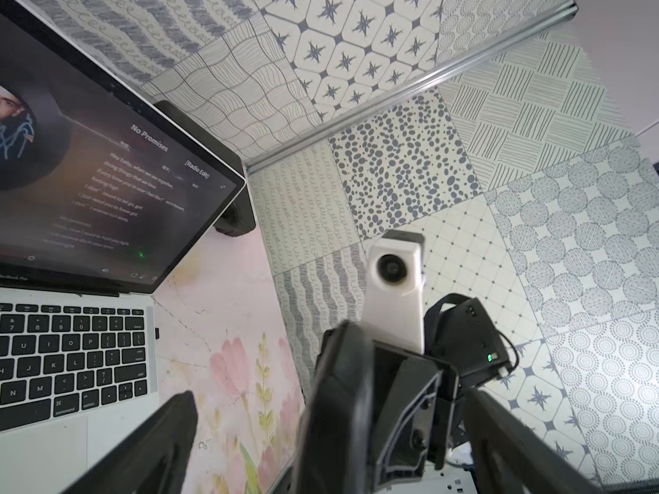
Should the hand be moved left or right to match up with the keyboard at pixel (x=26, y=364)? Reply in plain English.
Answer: Pretty sure it's left.
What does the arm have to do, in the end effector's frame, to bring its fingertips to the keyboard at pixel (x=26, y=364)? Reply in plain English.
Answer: Go 276 mm left, 118 mm down and 125 mm forward.
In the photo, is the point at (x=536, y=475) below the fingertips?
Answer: Yes.
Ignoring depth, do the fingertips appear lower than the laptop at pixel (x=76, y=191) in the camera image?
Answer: Yes.
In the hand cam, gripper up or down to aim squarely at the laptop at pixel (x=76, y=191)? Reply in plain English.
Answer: Should be up.
